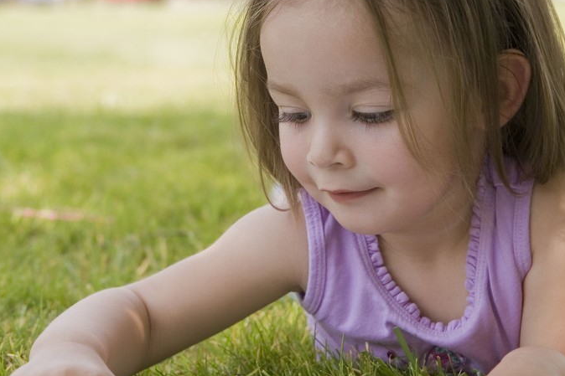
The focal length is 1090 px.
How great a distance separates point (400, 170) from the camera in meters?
1.73

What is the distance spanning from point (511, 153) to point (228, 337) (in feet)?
2.28

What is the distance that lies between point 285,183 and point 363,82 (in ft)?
1.44

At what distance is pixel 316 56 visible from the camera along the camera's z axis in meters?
1.71

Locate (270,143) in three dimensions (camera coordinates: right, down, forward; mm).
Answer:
(-23, -85, 2103)

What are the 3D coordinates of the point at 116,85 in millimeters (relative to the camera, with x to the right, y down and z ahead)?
(-1242, -767, 8265)

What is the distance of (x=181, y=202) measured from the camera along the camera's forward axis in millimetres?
3572

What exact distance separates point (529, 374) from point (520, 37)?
2.06 feet

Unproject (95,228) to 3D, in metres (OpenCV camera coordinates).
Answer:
(-0.56, 0.12, 3.28)

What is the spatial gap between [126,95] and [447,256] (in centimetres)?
557

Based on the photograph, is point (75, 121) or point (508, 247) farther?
point (75, 121)

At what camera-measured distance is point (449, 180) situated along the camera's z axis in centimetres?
184

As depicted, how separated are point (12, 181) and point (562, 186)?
8.36ft

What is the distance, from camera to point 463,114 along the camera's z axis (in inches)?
69.9

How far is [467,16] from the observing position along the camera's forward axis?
1770 millimetres

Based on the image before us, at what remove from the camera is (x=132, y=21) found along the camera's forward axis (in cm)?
2130

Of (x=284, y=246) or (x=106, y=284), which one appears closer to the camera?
(x=284, y=246)

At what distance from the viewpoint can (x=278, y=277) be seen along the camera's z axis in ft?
6.85

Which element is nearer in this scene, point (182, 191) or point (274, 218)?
point (274, 218)

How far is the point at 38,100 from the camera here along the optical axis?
7.08 m

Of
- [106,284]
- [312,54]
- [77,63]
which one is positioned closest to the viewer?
[312,54]

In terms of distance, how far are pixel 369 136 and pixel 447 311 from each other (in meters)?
0.47

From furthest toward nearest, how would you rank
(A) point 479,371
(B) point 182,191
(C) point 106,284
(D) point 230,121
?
(D) point 230,121
(B) point 182,191
(C) point 106,284
(A) point 479,371
